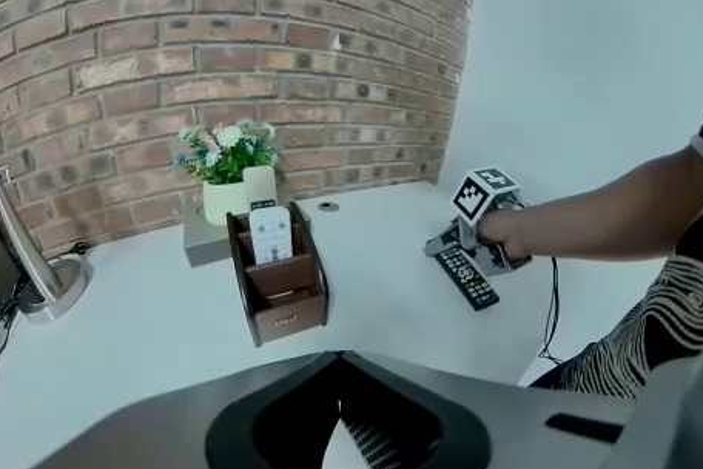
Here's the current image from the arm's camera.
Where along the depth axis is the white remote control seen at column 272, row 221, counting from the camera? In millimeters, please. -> 275 millimeters
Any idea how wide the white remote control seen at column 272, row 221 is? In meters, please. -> 0.048 meters
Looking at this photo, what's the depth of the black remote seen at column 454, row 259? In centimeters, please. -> 42.6 centimeters
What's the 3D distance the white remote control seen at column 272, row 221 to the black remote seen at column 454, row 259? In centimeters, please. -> 34.8 centimeters
